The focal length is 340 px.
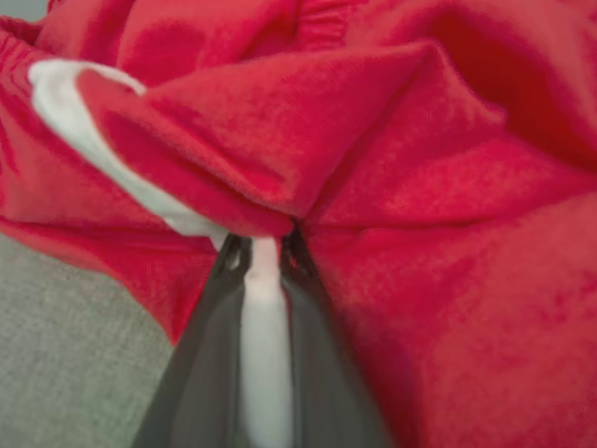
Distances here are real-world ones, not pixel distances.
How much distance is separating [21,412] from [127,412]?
0.03 m

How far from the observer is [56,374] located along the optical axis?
0.08 metres

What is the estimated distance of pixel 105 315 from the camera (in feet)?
0.27

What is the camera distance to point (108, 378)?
0.08 meters

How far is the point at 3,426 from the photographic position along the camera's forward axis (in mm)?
73

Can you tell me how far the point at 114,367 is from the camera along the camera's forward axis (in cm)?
7.7

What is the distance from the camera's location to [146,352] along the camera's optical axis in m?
0.08

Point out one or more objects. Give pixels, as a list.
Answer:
- garment (431, 144)

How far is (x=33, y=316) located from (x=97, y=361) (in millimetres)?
23

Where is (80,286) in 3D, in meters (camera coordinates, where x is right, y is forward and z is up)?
(-0.059, 0.084, -0.017)

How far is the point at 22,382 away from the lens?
0.07m

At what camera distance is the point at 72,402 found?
74 mm

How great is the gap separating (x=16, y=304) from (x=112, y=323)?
0.096ft

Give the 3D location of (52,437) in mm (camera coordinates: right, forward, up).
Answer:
(-58, 72, -51)
